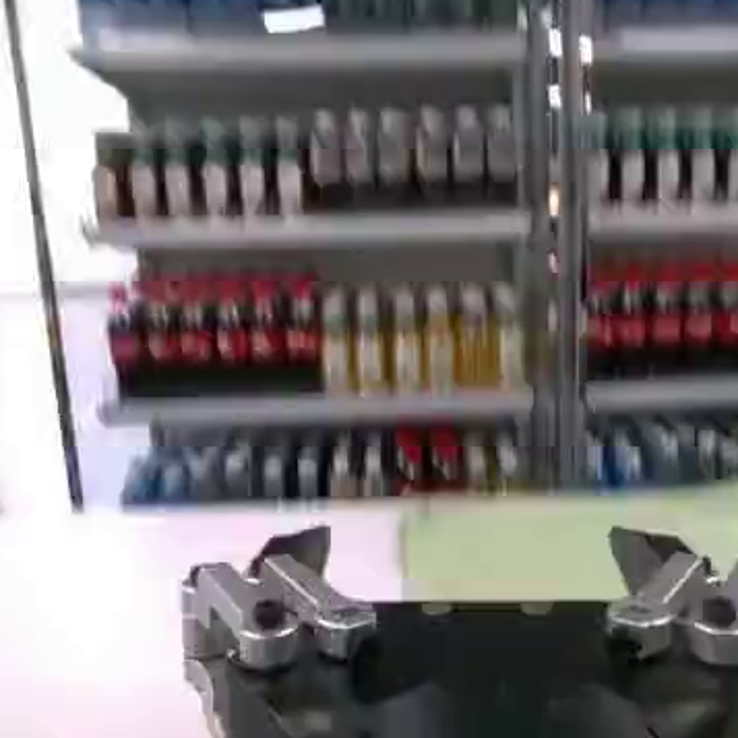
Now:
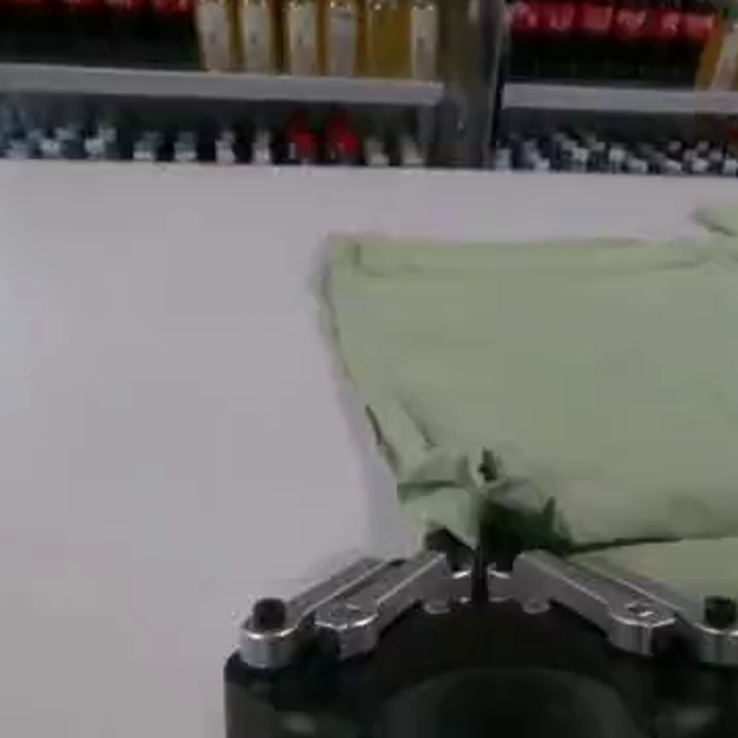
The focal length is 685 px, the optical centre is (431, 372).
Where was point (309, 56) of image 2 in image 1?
[413, 380]
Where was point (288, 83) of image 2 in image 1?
[396, 405]
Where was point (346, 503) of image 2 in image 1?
out of view
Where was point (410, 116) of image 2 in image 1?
[507, 419]
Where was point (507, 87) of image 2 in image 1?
[591, 390]
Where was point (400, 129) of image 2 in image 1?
[499, 429]
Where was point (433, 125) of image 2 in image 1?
[528, 425]
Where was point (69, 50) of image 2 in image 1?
[221, 390]
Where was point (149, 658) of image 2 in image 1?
out of view
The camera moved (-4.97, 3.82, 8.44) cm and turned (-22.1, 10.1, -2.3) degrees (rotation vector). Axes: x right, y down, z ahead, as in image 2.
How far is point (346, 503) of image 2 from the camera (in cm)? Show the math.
Match in image 1: out of view, so can't triangulate
Depth ≈ 27.9 cm
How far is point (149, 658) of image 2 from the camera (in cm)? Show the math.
Match in image 1: out of view, so can't triangulate
Depth ≈ 21.5 cm
